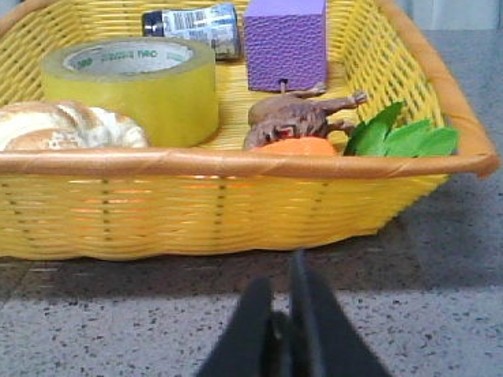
(1) My fingers vs the yellow basket @ (213, 199): how far apart, left to right?
Solution: About 2.8 centimetres left.
(2) How should I move, left or right, to get my gripper in line with the tape @ (156, 80)?
Solution: Left!
(3) Estimate how much forward motion is left before the fingertips draw even with the yellow basket @ (213, 199).
Solution: Something like 14.5 centimetres.
